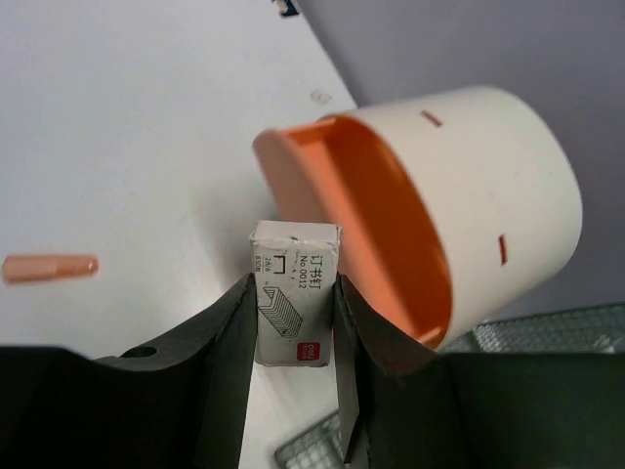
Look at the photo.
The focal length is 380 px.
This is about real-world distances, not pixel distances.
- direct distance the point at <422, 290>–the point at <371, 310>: 213 mm
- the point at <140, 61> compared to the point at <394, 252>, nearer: the point at <394, 252>
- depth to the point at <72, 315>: 396 mm
